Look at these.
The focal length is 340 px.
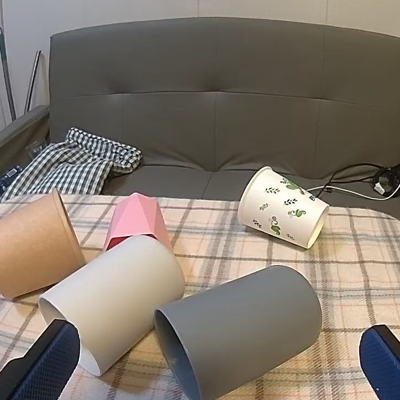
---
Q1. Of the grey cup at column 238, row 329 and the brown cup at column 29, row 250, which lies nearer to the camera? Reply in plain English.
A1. The grey cup is closest.

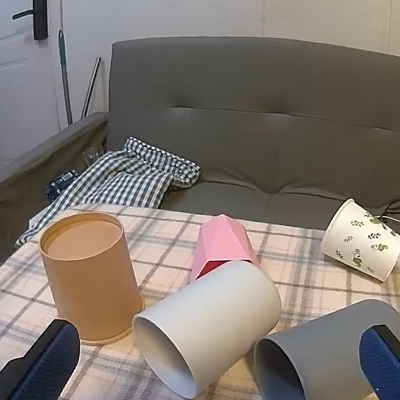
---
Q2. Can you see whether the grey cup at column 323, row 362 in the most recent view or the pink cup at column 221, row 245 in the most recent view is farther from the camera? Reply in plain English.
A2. The pink cup, I'd say.

